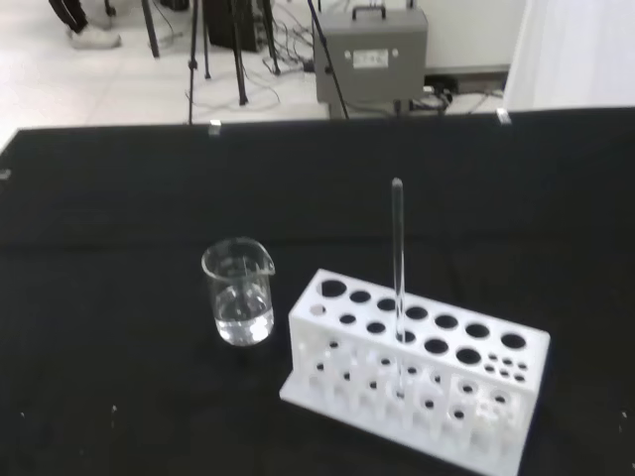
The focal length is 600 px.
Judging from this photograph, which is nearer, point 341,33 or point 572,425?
point 572,425

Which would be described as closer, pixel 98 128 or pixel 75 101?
pixel 98 128

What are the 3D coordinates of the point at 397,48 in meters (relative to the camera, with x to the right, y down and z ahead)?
(0.295, -0.734, 2.336)

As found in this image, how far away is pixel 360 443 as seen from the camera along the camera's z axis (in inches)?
22.27

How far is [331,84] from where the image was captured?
2456 millimetres

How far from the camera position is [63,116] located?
2.733 metres

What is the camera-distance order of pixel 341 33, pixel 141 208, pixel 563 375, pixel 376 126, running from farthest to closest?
pixel 341 33, pixel 376 126, pixel 141 208, pixel 563 375

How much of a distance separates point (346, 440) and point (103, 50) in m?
3.248

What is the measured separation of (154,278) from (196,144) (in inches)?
13.05

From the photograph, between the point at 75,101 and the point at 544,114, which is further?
the point at 75,101

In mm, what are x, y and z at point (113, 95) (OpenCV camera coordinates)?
(-978, -680, 2889)

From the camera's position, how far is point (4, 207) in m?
0.887

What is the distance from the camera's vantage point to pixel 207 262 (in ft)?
2.078

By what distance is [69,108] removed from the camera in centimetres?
279.2

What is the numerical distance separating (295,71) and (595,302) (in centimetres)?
256.9

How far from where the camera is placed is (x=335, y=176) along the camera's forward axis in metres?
0.924

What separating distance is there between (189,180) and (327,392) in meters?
0.463

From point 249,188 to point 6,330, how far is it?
0.373m

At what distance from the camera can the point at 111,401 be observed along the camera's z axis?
0.613 metres

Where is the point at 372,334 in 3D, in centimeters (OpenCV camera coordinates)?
(4.7, 8.7, 54.9)

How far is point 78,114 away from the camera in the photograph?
2.745 meters

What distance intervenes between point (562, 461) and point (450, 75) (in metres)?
2.300

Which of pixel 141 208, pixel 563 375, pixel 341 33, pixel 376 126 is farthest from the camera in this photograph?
pixel 341 33
